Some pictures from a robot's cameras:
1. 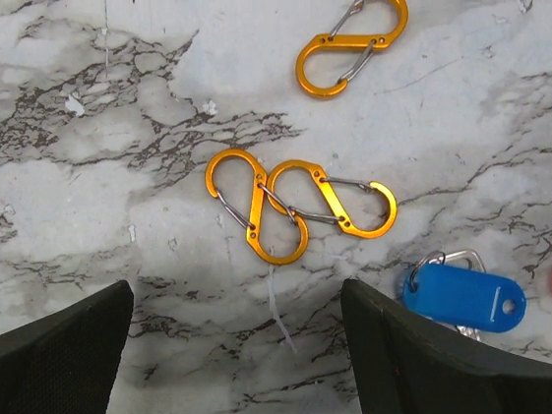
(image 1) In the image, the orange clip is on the right.
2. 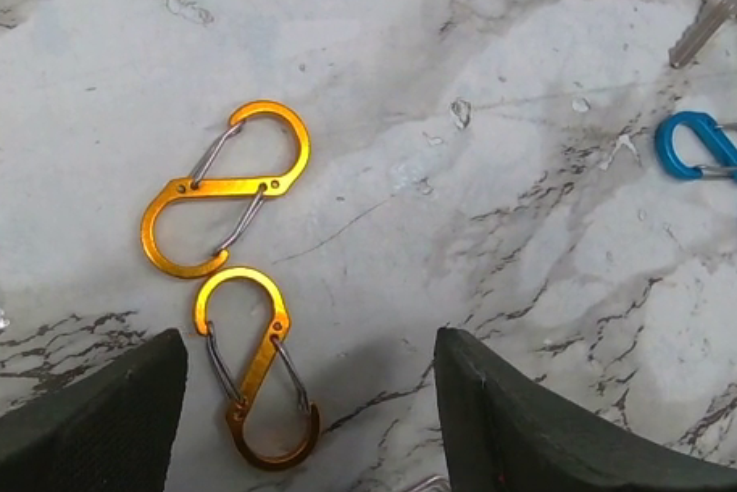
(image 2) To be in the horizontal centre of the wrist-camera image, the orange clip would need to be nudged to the right.
